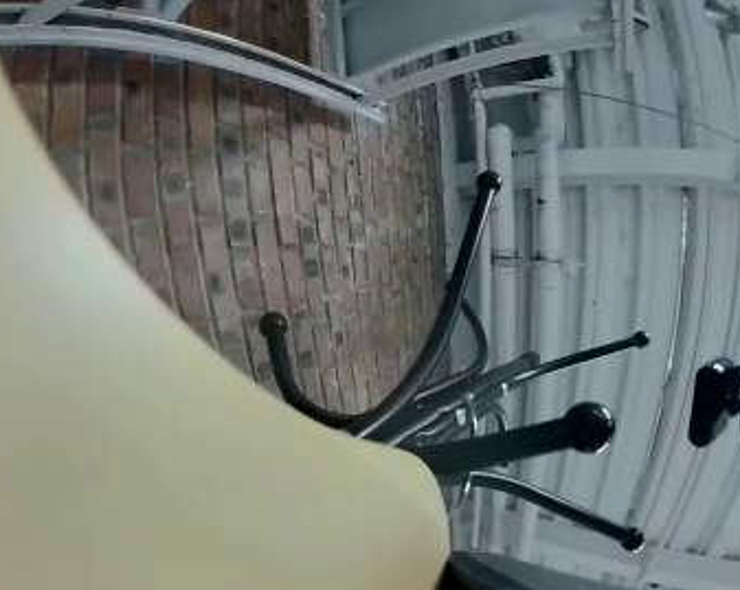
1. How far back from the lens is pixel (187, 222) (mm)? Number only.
586
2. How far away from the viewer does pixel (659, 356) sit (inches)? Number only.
46.5
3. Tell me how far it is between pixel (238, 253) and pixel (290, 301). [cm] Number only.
16.2
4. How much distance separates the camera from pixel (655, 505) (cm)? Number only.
111.8
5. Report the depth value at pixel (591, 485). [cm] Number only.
136.8
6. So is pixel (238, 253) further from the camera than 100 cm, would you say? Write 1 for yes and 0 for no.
0
